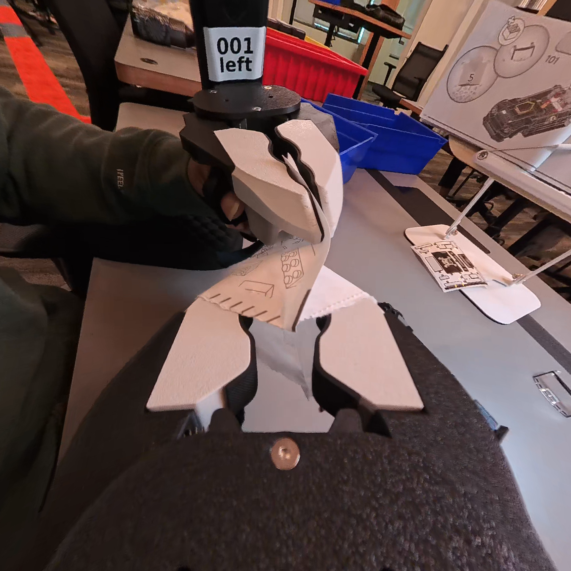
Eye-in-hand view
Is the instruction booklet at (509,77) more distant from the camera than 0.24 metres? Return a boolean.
true
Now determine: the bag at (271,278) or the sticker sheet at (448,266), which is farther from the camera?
the sticker sheet
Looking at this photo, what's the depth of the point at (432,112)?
0.366 metres
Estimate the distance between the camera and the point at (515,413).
0.264 metres
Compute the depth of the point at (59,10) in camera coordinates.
0.594 metres
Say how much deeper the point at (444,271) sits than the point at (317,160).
0.273 metres
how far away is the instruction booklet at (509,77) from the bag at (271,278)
0.437 metres
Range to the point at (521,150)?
0.308 metres
